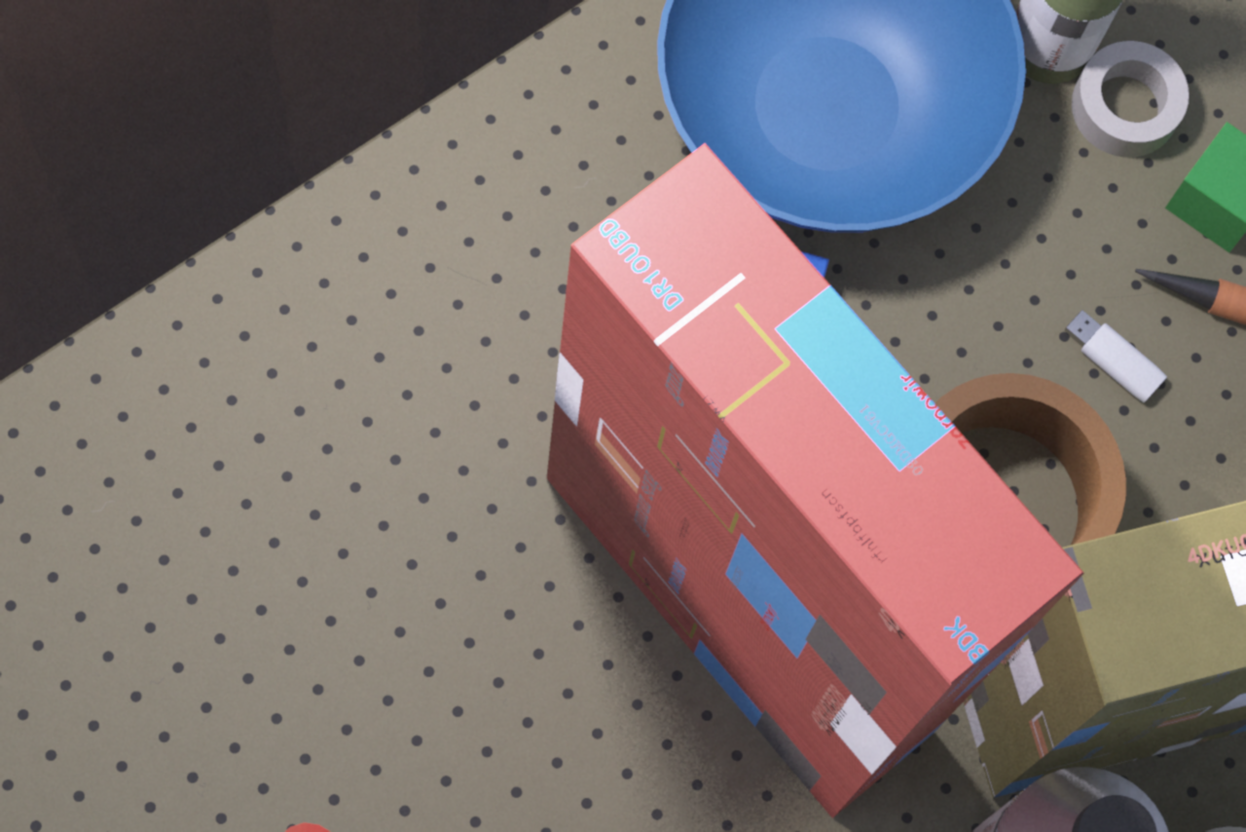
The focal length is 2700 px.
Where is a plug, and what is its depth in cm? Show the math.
Location: (1116, 357)
Edge pixels: (1073, 320), (1155, 389)
Apparent span = sqrt((1155 - 1073)^2 + (389 - 320)^2) = 107 px
Actual span: about 4.9 cm
Depth = focal length * actual span / apparent span = 2700 * 4.9 / 107 = 123.6 cm
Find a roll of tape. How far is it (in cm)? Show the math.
Location: (1142, 69)
Edge pixels: (1102, 150), (1157, 48)
Apparent span = sqrt((1157 - 1102)^2 + (150 - 48)^2) = 116 px
Actual span: about 5.6 cm
Depth = focal length * actual span / apparent span = 2700 * 5.6 / 116 = 130.3 cm
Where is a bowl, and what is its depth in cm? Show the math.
Location: (845, 100)
Edge pixels: (672, 116), (1016, 116)
Apparent span = 1016 - 672 = 344 px
Actual span: about 15.7 cm
Depth = focal length * actual span / apparent span = 2700 * 15.7 / 344 = 123.2 cm
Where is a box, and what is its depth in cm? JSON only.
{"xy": [784, 484], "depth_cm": 91.0}
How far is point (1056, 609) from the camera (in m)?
1.013
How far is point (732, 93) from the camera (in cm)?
127.5
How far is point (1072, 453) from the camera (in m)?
1.218
